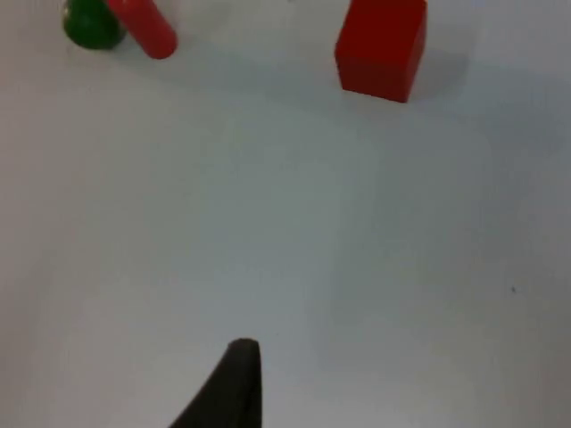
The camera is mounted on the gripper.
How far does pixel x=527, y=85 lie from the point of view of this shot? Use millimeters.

375 millimeters

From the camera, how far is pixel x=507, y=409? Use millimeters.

326 millimeters

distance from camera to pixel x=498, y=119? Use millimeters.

373 millimeters

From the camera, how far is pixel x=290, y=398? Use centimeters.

35 centimeters

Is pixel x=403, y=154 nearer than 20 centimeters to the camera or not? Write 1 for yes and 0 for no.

0

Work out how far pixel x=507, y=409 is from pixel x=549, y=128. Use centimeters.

18 centimeters

